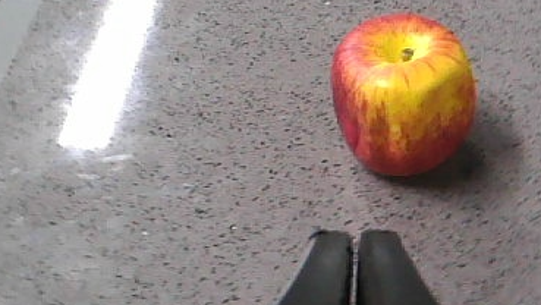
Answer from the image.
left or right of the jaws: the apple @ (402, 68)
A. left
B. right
B.
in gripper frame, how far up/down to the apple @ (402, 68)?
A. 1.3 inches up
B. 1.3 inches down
B.
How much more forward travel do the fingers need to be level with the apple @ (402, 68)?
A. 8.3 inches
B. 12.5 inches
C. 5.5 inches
A.
